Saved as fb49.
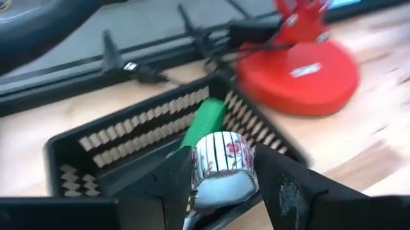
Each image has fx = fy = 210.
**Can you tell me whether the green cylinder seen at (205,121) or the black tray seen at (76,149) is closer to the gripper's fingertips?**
The green cylinder

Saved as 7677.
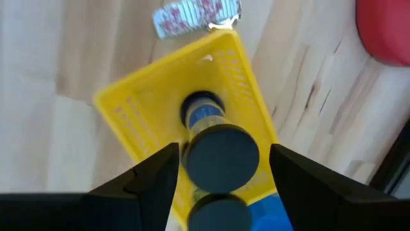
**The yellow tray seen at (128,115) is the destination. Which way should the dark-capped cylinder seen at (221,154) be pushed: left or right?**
Left

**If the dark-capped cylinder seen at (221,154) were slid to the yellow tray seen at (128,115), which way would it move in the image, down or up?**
Up

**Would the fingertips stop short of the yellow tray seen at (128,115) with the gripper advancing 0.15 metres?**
No

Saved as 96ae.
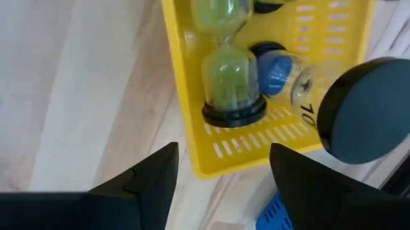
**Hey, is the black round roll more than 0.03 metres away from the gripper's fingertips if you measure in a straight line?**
Yes

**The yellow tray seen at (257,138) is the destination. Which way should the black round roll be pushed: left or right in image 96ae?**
Left

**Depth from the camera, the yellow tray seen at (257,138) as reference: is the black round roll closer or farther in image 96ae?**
Closer

